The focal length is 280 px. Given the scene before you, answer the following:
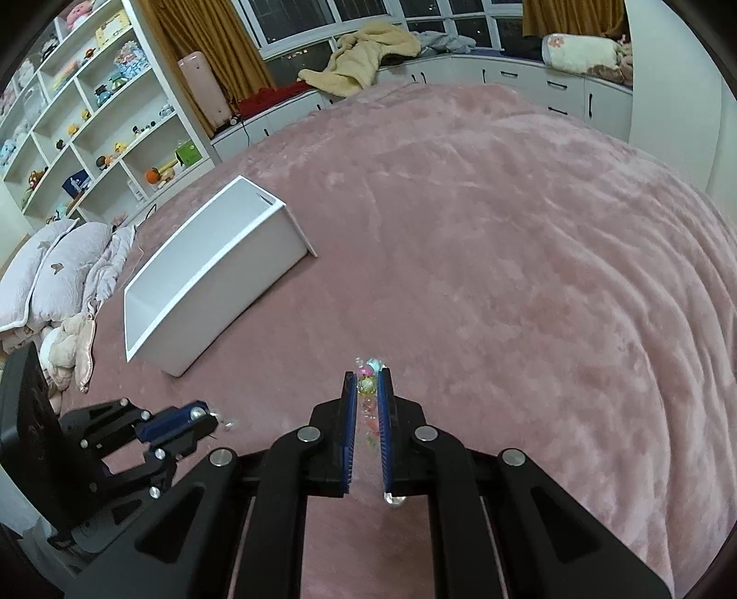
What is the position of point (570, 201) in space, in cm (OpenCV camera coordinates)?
(29.4, -15.3, 31.6)

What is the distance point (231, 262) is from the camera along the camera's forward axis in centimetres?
31.5

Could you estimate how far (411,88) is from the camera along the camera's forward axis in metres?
0.795

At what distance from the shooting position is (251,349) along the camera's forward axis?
33.3cm

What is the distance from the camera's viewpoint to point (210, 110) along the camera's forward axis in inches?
47.64

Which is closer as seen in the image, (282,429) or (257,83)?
(282,429)

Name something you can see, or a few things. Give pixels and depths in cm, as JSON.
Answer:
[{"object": "pink plush blanket", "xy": [506, 258], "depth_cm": 29.6}, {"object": "beads", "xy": [368, 381], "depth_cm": 12.5}]

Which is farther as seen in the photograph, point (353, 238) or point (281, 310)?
point (353, 238)

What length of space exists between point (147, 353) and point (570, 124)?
949 millimetres

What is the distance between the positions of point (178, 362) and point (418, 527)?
0.365 metres

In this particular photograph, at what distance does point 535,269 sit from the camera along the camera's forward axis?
0.276 m

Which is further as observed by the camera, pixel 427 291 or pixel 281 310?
pixel 281 310

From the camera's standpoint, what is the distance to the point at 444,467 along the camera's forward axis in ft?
0.215

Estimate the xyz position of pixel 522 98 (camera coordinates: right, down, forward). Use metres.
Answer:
(0.428, -0.577, 0.541)

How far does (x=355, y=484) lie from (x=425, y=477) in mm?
184

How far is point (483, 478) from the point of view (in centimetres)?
6.6

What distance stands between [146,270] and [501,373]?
1.724 ft

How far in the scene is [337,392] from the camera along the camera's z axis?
0.272 m
